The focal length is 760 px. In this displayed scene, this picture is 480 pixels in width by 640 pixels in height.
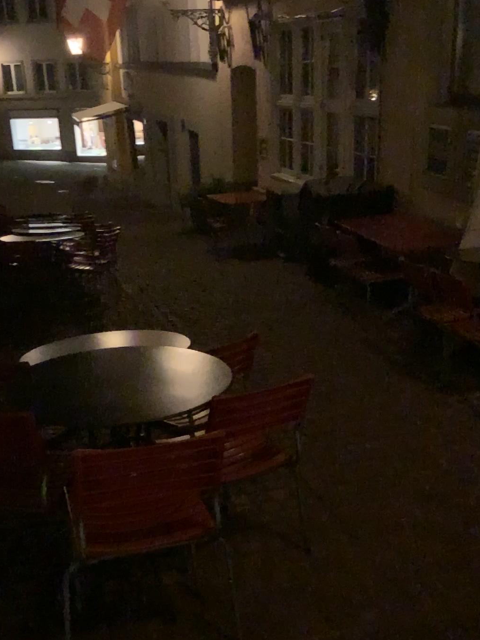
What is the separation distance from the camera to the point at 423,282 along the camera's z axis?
455 cm

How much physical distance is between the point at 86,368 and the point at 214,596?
0.93 metres

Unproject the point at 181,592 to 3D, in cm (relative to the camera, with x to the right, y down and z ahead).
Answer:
(-20, 96, 261)

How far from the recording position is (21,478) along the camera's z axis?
2.54 metres

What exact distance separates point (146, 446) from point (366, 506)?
4.86 feet

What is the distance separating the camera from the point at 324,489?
3.38 meters

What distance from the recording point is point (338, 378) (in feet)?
15.8

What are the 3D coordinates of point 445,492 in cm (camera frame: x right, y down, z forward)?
(90, 76, 330)

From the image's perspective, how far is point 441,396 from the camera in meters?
4.41

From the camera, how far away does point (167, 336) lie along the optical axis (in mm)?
3146

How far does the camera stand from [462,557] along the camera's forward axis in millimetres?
2782

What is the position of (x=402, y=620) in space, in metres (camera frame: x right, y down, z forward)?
(0.53, 0.99, 2.44)

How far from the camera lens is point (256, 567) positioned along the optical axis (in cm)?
277

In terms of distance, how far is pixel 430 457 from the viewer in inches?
144
